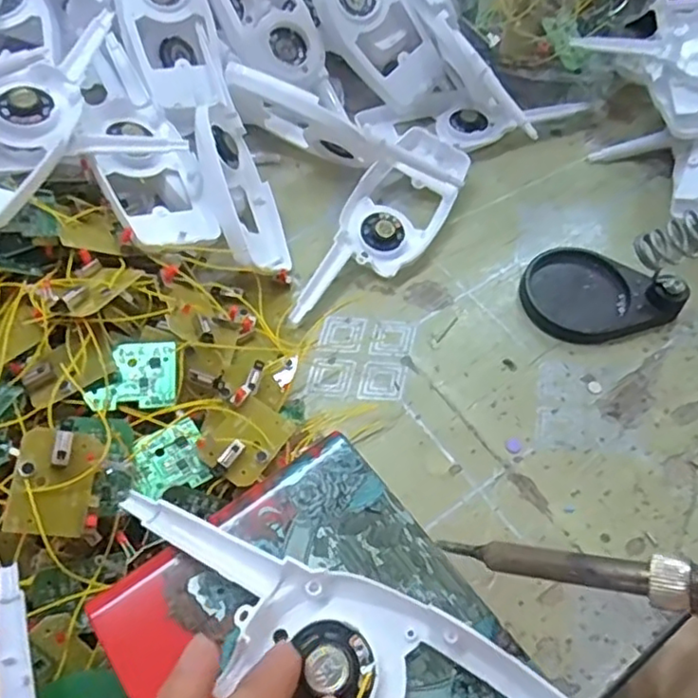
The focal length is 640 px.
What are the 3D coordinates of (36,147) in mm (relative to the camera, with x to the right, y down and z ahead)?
(-168, -108, 345)

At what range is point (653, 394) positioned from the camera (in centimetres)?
36.5

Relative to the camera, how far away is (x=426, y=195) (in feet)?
1.45

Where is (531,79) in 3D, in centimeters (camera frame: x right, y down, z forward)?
(13.4, -19.8, 47.0)

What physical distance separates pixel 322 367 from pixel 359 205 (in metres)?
0.12

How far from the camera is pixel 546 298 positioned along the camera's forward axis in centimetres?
39.3

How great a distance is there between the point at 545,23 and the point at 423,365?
10.88 inches

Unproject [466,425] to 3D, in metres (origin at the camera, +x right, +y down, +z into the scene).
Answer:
(0.064, 0.042, 0.353)

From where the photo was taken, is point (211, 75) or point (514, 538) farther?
point (211, 75)

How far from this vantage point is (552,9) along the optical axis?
0.46 meters

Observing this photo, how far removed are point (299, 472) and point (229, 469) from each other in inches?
2.79

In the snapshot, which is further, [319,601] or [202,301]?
[202,301]

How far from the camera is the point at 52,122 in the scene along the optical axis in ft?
1.14

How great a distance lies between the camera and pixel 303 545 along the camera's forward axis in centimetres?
22.3

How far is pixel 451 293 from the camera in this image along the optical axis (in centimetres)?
40.1

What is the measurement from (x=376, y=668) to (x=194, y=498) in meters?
0.13

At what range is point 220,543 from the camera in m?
0.21

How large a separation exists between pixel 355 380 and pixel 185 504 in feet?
0.40

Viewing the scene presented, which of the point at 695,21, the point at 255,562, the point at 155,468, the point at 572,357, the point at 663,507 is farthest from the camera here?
the point at 695,21

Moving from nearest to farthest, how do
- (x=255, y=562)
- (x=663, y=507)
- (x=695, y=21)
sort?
(x=255, y=562), (x=663, y=507), (x=695, y=21)

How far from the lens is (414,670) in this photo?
0.20 m

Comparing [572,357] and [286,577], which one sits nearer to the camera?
[286,577]

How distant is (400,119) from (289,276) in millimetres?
166
